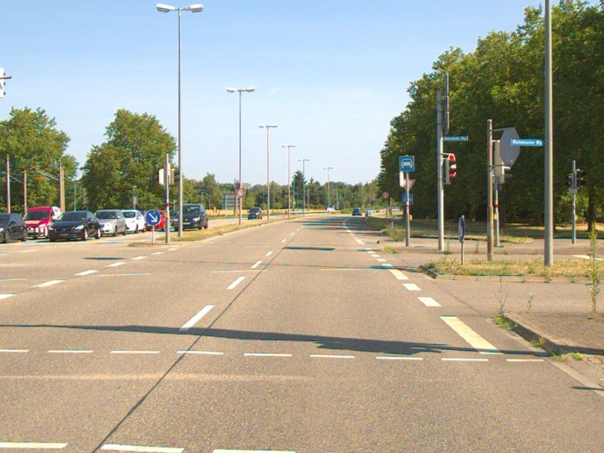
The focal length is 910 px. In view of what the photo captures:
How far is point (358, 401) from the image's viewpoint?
7.48 metres

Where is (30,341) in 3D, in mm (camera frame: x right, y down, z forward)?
(-3107, 1254, 10457)

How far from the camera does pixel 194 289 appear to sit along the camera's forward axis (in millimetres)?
17176

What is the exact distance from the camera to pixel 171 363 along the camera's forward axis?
8.92 m

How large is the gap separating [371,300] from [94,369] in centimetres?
757

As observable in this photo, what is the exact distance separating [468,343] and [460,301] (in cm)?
498

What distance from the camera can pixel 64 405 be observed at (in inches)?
278

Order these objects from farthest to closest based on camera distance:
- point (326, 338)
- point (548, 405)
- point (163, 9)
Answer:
point (163, 9)
point (326, 338)
point (548, 405)

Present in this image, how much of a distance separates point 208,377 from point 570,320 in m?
5.98

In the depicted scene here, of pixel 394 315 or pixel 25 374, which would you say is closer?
pixel 25 374

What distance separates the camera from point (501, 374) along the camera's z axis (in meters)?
8.59

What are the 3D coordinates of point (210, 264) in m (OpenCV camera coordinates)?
(-2.46, 0.97, 24.66)

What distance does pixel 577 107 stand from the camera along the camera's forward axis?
47.8 metres

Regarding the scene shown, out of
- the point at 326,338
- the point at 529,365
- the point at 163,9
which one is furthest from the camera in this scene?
the point at 163,9

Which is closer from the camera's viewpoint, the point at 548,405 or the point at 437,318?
the point at 548,405

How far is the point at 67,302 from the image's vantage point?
14978mm

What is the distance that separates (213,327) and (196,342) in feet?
3.82

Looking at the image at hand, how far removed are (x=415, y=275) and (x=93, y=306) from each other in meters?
9.15

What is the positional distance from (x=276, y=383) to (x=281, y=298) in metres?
7.54

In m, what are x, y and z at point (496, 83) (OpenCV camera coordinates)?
(14.41, -10.07, 66.51)

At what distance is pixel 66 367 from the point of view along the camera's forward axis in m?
8.74

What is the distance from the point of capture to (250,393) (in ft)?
25.3

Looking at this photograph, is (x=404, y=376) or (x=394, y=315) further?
(x=394, y=315)
